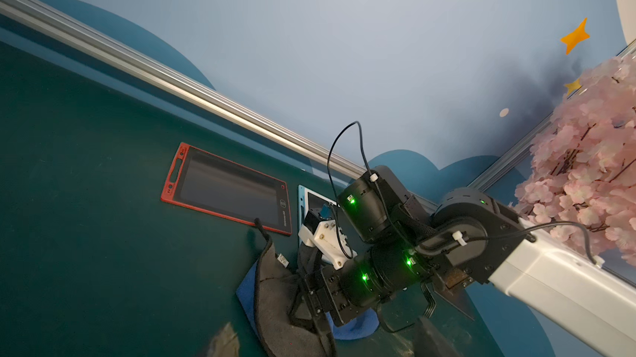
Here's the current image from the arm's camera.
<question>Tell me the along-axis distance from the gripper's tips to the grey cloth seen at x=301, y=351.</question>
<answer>Approx. 138 millimetres.</answer>
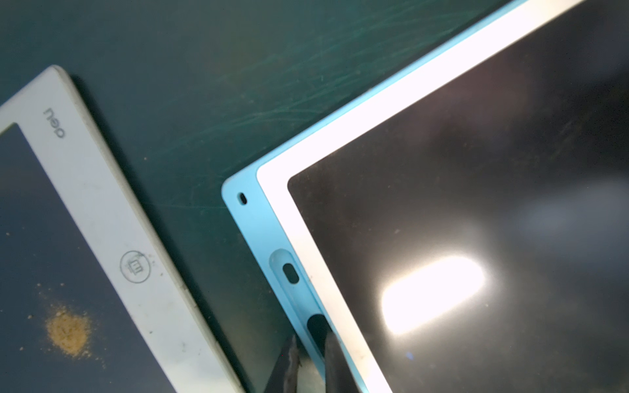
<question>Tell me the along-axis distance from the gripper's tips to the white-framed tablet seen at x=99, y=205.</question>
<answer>Approx. 21 millimetres.</answer>
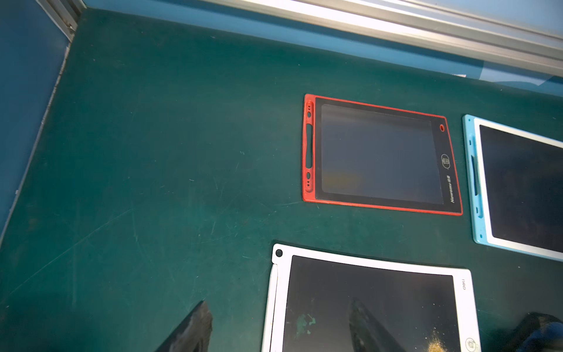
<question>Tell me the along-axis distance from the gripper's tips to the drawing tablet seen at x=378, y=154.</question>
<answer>Approx. 198 millimetres.</answer>
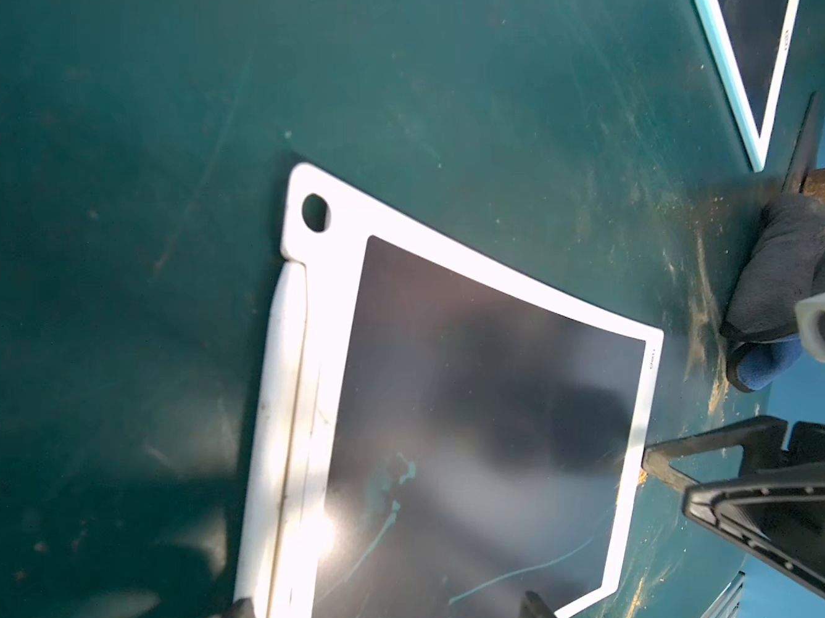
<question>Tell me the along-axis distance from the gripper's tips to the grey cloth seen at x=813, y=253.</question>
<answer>Approx. 266 millimetres.</answer>
